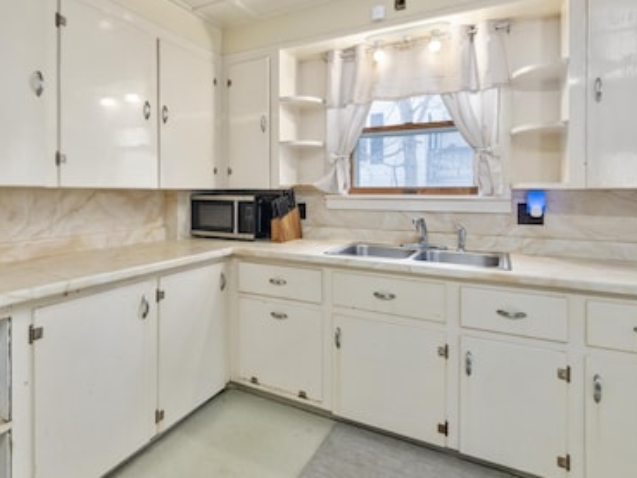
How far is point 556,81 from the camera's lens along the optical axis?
2502mm

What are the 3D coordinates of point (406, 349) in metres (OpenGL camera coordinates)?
(0.42, -0.54, -2.29)

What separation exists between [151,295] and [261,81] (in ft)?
5.50

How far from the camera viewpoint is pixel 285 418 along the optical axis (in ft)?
8.45

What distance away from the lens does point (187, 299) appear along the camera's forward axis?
2.33 meters

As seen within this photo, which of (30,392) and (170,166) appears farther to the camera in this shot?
(170,166)

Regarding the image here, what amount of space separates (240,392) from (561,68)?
2.64 m

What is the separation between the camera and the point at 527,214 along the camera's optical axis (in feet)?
8.49

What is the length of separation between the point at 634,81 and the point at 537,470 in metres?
1.81

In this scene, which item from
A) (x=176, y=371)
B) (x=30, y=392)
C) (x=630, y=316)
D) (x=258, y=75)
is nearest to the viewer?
(x=30, y=392)

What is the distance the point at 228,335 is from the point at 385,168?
1.53 metres

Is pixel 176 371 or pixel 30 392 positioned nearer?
pixel 30 392

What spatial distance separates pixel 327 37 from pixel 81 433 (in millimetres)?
2531

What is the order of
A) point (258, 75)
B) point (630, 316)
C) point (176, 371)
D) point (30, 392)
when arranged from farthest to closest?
point (258, 75) → point (176, 371) → point (630, 316) → point (30, 392)

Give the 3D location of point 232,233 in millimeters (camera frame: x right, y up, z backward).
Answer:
(-612, 47, -2916)

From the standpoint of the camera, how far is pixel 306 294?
2.50 metres

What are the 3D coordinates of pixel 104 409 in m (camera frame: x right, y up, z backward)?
(-0.94, -0.74, -1.86)

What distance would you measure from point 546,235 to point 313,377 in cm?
154

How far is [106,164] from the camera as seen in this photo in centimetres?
214

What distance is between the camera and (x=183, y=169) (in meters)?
2.70

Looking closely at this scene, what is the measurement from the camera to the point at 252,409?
2648mm

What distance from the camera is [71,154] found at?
1.93 meters

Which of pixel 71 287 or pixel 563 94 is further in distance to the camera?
pixel 563 94
